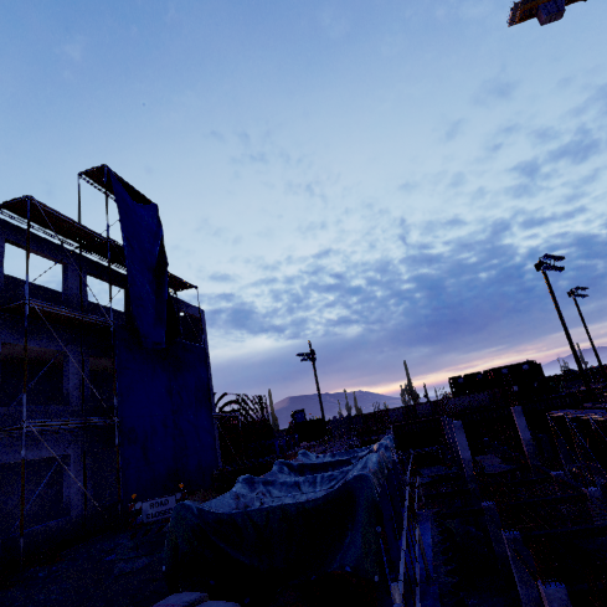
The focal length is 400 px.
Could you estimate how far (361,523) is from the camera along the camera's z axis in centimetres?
393

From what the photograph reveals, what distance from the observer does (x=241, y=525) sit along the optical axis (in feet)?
14.7

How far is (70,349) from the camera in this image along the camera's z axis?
54.5 ft

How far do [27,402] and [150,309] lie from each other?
6.98 meters

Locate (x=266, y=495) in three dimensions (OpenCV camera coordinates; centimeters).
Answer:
(-55, 286, 592)

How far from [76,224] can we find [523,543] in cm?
2232

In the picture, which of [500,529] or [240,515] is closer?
[240,515]

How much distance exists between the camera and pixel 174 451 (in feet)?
62.0

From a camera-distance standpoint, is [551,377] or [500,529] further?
[551,377]

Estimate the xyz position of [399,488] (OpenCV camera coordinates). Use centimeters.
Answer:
(220, 425, 912)

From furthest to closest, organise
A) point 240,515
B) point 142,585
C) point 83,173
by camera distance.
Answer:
point 83,173 > point 142,585 > point 240,515

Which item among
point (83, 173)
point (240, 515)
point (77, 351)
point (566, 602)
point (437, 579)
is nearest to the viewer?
point (240, 515)

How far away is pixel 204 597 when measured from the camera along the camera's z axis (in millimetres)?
3169

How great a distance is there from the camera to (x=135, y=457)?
1625cm

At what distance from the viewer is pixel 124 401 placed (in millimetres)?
16442

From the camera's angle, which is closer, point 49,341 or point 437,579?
point 437,579

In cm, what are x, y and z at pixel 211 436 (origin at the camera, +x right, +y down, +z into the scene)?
(-520, 752, 2257)

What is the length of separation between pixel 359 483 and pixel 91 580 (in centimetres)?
840

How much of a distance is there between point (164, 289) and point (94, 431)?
288 inches

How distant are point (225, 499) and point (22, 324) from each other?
1323 centimetres

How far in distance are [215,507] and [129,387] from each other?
13298 millimetres

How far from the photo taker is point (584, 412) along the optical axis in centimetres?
2585

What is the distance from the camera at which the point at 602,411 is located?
975 inches
